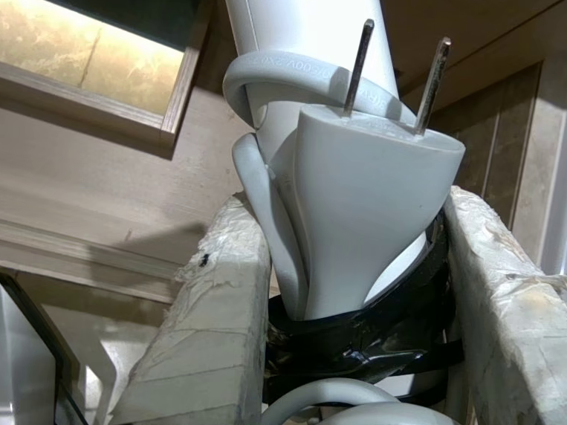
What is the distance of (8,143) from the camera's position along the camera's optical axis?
62.1cm

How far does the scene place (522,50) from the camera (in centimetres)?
50.0

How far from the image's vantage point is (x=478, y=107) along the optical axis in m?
0.604

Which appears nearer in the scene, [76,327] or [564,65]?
[564,65]

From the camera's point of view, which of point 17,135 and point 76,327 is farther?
point 76,327

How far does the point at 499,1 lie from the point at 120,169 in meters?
0.490

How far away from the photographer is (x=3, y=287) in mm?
647

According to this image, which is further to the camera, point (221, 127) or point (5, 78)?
point (221, 127)

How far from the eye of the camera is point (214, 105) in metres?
0.693

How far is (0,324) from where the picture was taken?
2.086 ft

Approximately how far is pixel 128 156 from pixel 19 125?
0.131 metres

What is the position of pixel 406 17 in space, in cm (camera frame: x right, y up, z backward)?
(12.8, 20.1, -49.5)

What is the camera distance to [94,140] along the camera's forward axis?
25.60 inches

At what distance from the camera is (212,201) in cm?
68.9

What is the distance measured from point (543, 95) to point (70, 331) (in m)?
0.784

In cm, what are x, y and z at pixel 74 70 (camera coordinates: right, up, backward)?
(-34.8, 23.9, -84.7)

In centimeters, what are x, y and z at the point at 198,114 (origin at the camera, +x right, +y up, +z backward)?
(-11.7, 13.6, -69.2)

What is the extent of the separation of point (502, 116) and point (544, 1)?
6.16 inches

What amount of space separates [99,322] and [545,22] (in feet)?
2.540

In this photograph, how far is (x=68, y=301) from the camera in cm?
82.7
